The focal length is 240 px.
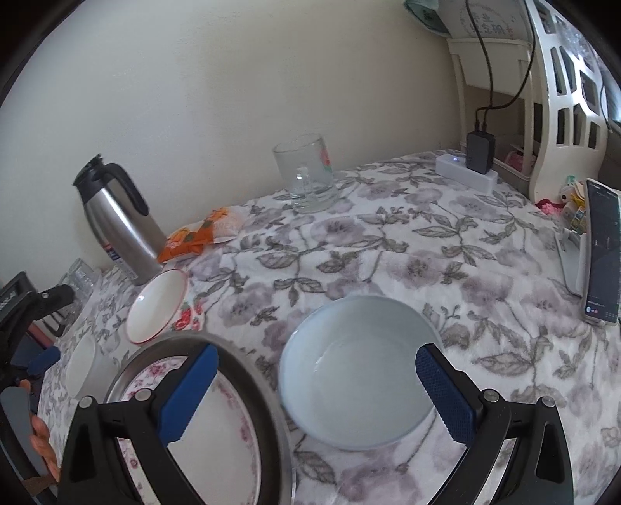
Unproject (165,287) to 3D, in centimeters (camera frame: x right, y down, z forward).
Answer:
(-21.4, 1.9, 29.2)

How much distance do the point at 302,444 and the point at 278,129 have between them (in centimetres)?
51.8

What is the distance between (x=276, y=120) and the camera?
1.351 feet

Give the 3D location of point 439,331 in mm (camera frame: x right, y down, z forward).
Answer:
(114, 52, 194)

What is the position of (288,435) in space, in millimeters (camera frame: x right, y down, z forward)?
(-17, 99, 122)

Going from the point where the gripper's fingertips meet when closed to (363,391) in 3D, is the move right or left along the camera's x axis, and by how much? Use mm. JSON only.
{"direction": "right", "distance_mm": 37}

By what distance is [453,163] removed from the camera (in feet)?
1.105

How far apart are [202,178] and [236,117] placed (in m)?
0.160

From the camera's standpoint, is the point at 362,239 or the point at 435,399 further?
the point at 362,239

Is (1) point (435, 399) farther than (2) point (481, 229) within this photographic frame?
No

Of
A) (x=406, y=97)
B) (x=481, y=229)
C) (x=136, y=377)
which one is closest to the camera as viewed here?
(x=136, y=377)

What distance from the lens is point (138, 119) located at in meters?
0.329

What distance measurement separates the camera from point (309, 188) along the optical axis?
13.55 inches

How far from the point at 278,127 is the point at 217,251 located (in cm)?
28.2

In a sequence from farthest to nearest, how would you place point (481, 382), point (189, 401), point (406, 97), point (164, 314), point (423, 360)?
point (406, 97), point (164, 314), point (481, 382), point (423, 360), point (189, 401)

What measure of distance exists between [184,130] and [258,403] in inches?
20.34

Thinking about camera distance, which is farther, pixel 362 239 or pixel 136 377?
pixel 362 239

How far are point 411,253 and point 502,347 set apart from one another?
0.498ft

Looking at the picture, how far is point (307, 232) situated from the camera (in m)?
0.341

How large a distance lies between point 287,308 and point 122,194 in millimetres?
387

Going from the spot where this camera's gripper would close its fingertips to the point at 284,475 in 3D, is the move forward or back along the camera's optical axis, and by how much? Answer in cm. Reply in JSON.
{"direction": "back", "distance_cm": 2.7}

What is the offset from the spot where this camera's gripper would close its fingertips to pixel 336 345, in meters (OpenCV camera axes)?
(0.017, 0.022, 0.060)

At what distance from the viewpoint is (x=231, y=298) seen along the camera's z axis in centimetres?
30.2

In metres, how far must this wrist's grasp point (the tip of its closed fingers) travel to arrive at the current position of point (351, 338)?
0.068

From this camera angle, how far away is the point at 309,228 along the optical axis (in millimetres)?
344

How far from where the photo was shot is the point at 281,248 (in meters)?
0.341

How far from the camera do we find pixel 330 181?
363 millimetres
